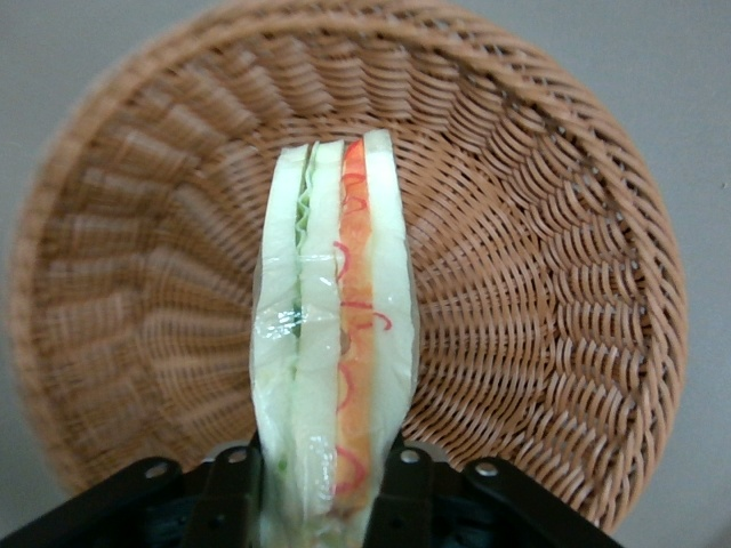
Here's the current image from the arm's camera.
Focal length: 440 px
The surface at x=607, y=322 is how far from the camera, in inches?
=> 7.7 inches
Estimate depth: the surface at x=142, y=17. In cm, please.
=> 22.1 centimetres
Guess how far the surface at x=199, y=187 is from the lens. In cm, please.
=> 22.2 centimetres
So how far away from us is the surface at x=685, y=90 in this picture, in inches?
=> 8.4 inches
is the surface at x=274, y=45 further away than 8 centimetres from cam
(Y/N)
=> Y
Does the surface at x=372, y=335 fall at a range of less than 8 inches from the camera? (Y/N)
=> Y
